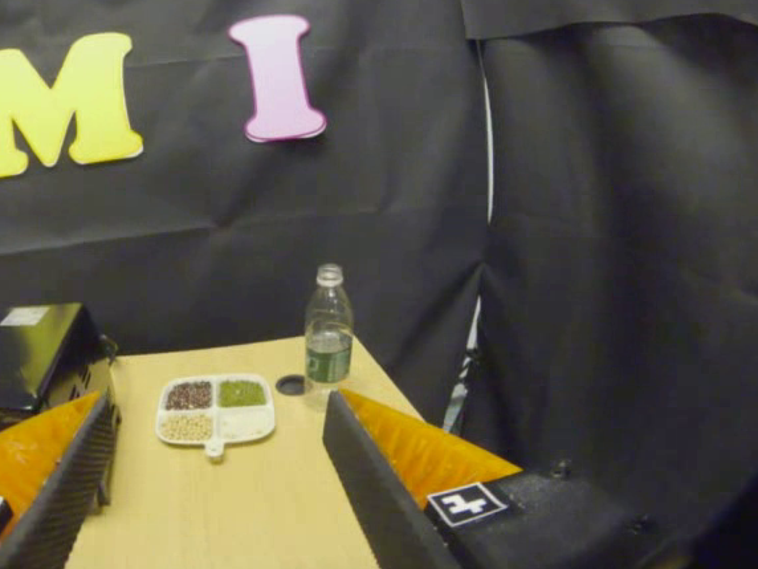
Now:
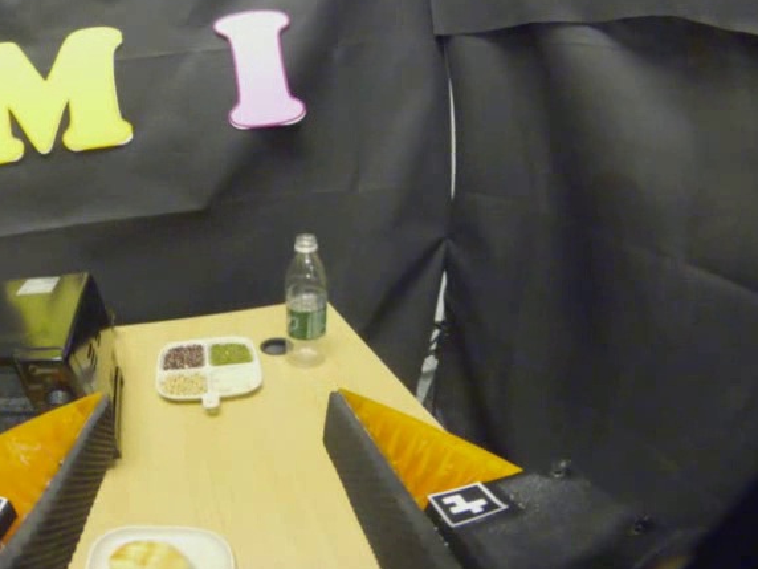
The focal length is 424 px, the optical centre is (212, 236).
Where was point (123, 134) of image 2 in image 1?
[133, 147]
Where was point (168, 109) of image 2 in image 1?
[181, 120]
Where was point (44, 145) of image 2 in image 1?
[49, 157]
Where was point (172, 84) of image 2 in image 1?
[185, 93]
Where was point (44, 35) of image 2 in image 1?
[50, 41]
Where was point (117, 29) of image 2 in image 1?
[126, 35]
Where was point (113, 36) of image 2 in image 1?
[122, 42]
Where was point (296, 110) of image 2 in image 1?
[316, 122]
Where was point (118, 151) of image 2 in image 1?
[127, 165]
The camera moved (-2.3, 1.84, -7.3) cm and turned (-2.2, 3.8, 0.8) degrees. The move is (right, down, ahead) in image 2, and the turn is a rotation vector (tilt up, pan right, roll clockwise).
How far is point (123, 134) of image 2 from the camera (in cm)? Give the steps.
In image 1: (133, 147)
Lens distortion: too large to triangulate
Depth by eye ≈ 86.5 cm
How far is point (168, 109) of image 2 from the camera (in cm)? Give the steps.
In image 1: (181, 120)
Lens distortion: too large to triangulate
Depth by eye ≈ 86.4 cm
